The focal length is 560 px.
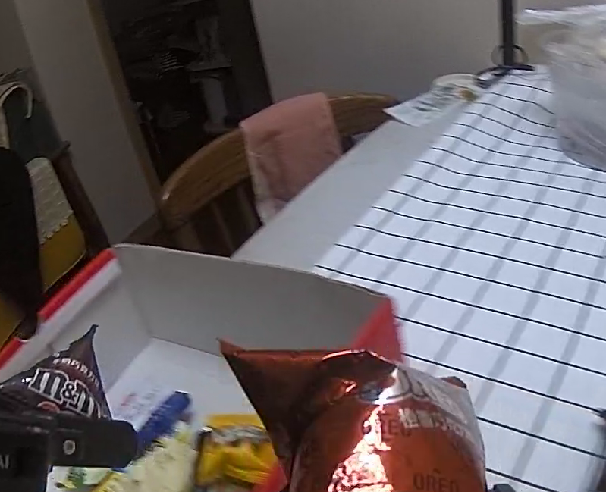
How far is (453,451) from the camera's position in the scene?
108mm

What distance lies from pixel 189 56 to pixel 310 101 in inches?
109.67

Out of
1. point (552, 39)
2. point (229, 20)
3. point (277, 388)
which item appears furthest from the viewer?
point (229, 20)

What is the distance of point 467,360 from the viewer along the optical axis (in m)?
0.42

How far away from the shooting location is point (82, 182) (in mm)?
2049

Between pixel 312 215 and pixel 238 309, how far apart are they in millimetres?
250

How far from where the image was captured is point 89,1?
6.360 feet

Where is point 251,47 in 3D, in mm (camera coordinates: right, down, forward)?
(-285, -1013, 2747)

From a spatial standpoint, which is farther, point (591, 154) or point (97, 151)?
point (97, 151)

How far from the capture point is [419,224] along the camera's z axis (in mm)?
597

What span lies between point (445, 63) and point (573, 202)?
60.3 cm

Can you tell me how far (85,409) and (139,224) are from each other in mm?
2233

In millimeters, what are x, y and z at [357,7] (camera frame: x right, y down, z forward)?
(95, -512, 1125)

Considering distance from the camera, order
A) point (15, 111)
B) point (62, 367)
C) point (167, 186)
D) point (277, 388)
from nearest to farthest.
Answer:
point (277, 388) < point (62, 367) < point (167, 186) < point (15, 111)

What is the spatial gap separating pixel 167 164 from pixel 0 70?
1.37m

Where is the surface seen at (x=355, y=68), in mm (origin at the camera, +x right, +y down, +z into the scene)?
(103, -397, 1211)

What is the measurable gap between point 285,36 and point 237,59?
167.9 cm

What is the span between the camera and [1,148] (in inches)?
67.18

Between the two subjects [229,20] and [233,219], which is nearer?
[233,219]

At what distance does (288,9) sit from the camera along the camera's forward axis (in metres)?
1.22

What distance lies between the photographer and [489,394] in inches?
15.21

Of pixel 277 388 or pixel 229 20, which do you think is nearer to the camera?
pixel 277 388

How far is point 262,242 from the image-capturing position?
64.0cm
